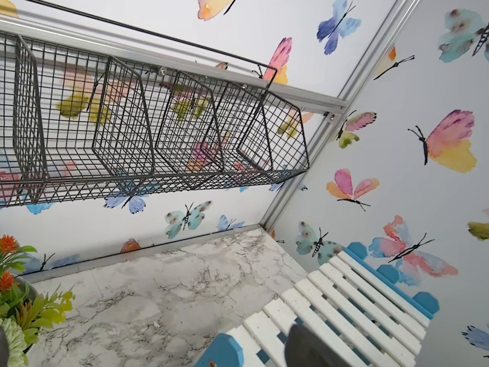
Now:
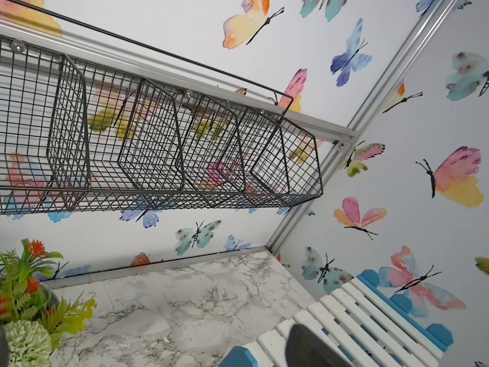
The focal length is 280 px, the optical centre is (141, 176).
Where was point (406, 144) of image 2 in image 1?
[398, 111]
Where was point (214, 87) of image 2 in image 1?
[191, 62]
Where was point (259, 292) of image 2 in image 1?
[252, 270]
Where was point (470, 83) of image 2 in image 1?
[464, 42]
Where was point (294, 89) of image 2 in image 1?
[279, 60]
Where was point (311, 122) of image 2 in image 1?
[299, 94]
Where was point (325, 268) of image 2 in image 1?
[319, 242]
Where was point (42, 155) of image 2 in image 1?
[8, 146]
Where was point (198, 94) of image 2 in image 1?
[173, 71]
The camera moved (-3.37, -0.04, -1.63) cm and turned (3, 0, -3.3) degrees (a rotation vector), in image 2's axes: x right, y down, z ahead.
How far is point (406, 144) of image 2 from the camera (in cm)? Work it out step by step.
Match in image 1: (398, 111)
Lens distortion: small
Corrected for the turn = (398, 111) rotated by (-3, 0, 3.3) degrees = (398, 141)
Disparity in x = 398 − 406 = -8 px, too small to triangulate
Depth by eye ≈ 69.4 cm
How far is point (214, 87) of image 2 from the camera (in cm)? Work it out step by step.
Match in image 1: (191, 62)
Lens distortion: small, but non-square pixels can throw off triangulation
Depth by eye ≈ 46.2 cm
